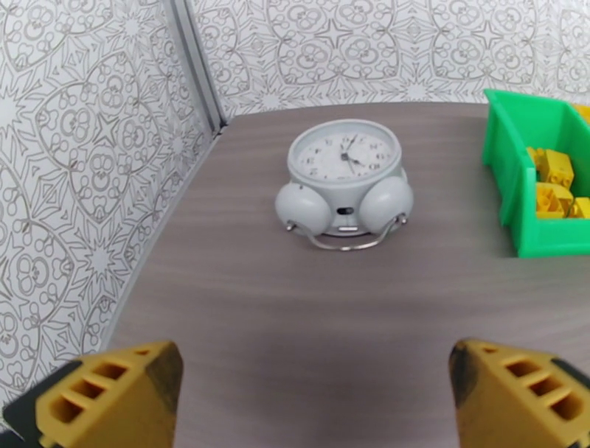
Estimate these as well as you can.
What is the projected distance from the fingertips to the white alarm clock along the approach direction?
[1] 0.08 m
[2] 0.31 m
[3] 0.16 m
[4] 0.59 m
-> [3]
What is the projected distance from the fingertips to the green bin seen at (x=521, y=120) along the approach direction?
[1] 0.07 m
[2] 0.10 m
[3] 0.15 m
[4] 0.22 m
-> [4]
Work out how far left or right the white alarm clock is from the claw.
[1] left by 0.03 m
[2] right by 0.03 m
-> [2]
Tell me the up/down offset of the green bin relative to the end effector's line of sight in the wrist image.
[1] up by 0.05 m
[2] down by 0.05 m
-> [1]
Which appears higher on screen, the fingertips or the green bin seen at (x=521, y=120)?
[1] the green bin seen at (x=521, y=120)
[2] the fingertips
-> [1]
